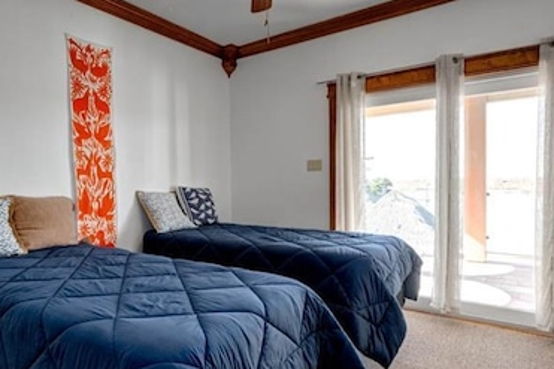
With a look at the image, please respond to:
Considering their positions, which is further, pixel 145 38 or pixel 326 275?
pixel 145 38

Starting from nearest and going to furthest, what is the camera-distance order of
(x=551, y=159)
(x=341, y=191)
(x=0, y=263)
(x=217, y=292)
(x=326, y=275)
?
(x=217, y=292), (x=0, y=263), (x=326, y=275), (x=551, y=159), (x=341, y=191)

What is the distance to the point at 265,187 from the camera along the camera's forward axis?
170 inches

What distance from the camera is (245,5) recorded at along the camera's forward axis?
3394mm

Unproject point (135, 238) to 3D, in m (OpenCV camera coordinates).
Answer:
(-1.31, 0.49, 3.30)

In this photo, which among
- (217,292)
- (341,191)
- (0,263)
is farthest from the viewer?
(341,191)

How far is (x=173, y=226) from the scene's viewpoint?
3.34m

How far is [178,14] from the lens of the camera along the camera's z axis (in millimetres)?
3468

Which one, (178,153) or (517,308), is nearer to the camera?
(517,308)

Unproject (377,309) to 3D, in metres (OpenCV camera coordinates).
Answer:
(0.55, 0.72, 2.26)

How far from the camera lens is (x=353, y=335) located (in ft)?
7.09

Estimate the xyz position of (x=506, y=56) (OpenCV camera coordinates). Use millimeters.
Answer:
(1698, -963, 3217)

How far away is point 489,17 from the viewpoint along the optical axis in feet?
10.7

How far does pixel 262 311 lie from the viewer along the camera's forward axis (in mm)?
1384

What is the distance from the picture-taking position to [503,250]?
11.4ft

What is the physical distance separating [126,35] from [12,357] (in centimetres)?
287

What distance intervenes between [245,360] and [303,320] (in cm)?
44

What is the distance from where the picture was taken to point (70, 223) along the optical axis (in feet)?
8.31

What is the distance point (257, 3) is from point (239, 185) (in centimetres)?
229

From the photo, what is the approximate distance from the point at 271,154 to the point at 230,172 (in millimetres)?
579

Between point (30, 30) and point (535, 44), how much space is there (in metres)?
3.63

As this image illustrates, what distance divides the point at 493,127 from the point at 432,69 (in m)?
0.68

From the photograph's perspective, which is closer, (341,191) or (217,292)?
(217,292)
